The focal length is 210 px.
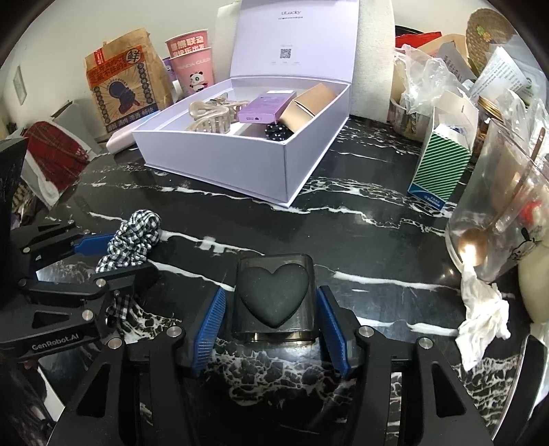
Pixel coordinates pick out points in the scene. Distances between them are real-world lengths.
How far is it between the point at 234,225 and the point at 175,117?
223mm

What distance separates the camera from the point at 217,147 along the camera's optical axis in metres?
0.161

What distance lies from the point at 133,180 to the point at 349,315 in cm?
29.0

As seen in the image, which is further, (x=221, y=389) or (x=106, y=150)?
(x=106, y=150)

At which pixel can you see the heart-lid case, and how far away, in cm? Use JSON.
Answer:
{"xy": [273, 296], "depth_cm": 9.5}

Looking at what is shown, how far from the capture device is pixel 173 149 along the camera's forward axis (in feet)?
0.629

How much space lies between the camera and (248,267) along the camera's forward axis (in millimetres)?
110

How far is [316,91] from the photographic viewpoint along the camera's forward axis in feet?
0.735

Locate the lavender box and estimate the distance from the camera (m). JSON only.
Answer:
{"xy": [240, 171], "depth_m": 0.171}

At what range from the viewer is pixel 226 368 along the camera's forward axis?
10.5 centimetres

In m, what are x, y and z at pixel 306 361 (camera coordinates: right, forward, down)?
(0.020, 0.105, 0.073)

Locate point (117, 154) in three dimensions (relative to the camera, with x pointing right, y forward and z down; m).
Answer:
(-0.301, 0.313, -0.157)

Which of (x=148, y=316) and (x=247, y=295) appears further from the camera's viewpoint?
(x=148, y=316)

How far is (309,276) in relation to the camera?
0.107 meters

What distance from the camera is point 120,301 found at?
0.120 metres

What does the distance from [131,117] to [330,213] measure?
449mm

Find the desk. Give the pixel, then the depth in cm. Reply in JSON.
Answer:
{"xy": [342, 223], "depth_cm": 16.1}

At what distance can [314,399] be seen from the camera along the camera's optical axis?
0.090 m

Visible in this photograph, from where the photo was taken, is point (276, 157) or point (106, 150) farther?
point (106, 150)

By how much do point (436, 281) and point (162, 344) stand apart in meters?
0.176
